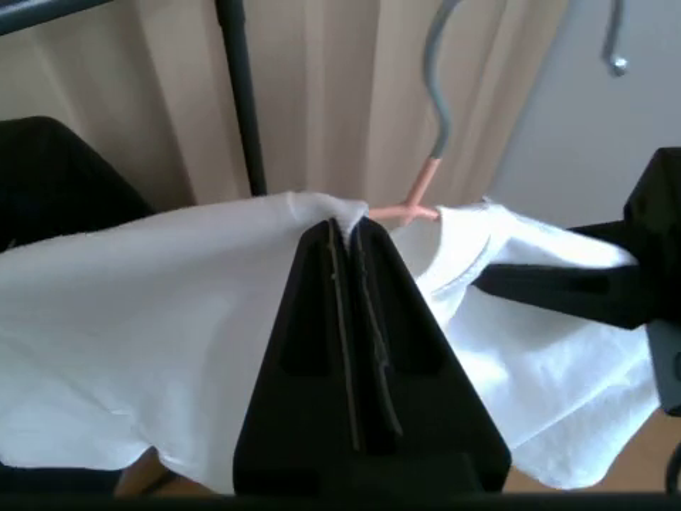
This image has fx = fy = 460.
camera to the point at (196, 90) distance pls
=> 0.616 meters
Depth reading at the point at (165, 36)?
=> 0.543 meters
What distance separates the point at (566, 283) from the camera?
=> 0.228 meters
